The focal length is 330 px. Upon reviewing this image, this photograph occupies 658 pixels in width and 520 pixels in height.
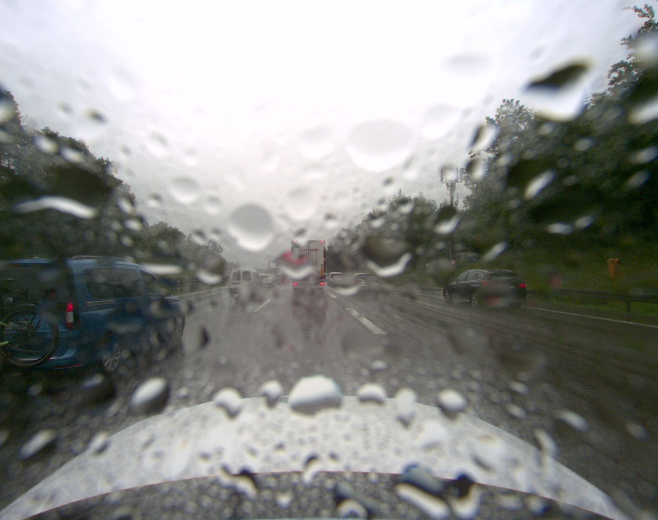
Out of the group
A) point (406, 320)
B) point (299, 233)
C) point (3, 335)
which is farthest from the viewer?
point (299, 233)

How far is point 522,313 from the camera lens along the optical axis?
41.3 feet

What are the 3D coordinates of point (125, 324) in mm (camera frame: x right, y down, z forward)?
(-3308, 1024, 5090)

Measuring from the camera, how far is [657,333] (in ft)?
27.4

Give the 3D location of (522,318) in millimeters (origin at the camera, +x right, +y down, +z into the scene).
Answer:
(5905, 1808, 10687)

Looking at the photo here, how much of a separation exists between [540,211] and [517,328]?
2170 centimetres

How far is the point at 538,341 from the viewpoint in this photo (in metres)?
7.31

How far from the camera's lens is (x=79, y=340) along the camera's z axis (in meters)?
3.88

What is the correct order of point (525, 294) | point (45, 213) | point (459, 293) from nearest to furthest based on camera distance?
point (525, 294) < point (459, 293) < point (45, 213)

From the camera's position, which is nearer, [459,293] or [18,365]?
[18,365]

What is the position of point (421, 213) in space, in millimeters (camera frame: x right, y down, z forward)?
(16562, -8313, 62275)

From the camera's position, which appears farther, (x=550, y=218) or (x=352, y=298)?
(x=550, y=218)

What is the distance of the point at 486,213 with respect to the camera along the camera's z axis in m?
40.1

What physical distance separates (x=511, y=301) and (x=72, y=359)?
13.1 metres

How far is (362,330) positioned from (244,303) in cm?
1372

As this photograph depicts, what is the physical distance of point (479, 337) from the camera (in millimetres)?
7868

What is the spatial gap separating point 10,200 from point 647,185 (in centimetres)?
6713

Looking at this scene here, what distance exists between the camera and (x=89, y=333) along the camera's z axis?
13.4ft

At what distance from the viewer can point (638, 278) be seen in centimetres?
1631

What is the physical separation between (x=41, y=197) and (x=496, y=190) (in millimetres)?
63504

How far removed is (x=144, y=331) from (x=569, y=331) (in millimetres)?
9659

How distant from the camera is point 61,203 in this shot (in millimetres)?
52292

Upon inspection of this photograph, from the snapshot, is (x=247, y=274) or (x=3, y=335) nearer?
(x=3, y=335)
